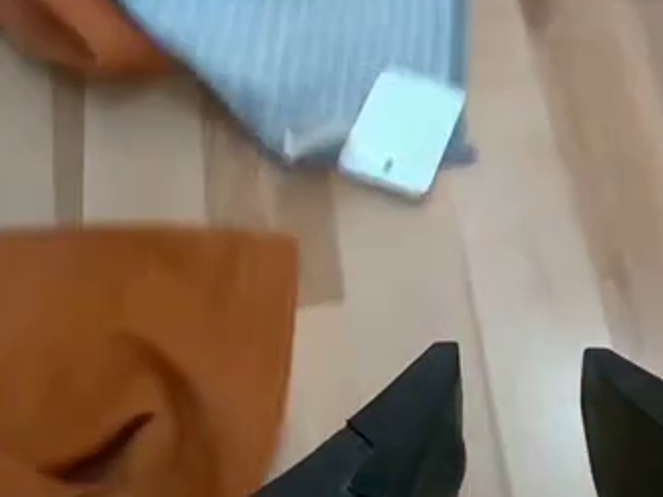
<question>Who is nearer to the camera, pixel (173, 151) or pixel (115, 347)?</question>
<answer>Pixel (115, 347)</answer>
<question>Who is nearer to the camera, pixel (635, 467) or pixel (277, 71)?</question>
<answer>Pixel (635, 467)</answer>
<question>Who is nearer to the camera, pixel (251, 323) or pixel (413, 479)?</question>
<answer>Pixel (413, 479)</answer>
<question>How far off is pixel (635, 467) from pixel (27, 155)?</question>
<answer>Approximately 0.251 meters</answer>
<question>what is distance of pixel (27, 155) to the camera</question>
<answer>Approximately 0.268 meters</answer>
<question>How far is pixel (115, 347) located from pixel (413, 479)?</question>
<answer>Approximately 0.172 meters</answer>
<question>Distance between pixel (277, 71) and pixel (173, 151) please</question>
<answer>Approximately 0.050 meters</answer>
